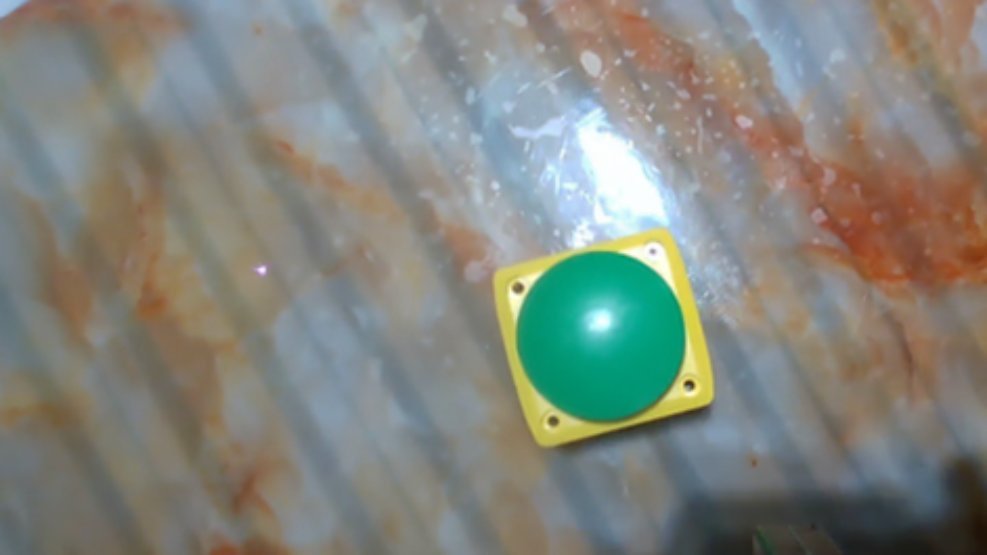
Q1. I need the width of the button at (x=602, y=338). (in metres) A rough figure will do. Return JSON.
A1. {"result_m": 0.06}

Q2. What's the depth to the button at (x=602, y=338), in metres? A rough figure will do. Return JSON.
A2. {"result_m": 0.33}

